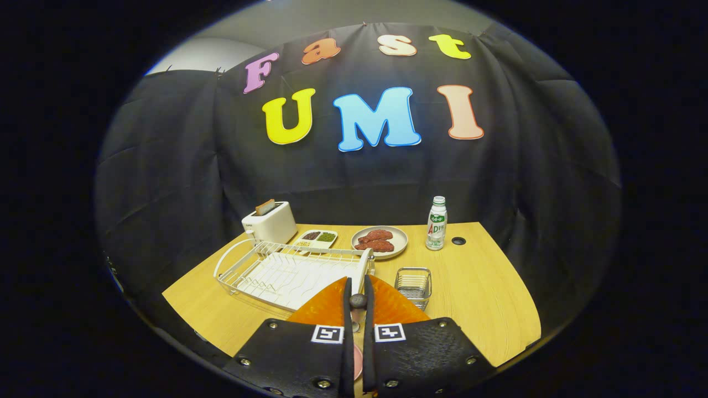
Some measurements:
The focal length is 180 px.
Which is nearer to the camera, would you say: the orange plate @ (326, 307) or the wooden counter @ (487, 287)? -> The orange plate is in front.
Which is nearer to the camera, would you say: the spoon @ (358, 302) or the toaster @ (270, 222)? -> The spoon is in front.
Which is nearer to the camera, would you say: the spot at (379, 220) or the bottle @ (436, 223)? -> The bottle @ (436, 223) is in front.
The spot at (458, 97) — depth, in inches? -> Maybe 20.6in.
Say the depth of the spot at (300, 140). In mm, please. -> It's roughly 720mm from the lens.
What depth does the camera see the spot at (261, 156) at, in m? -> It's about 0.774m away.
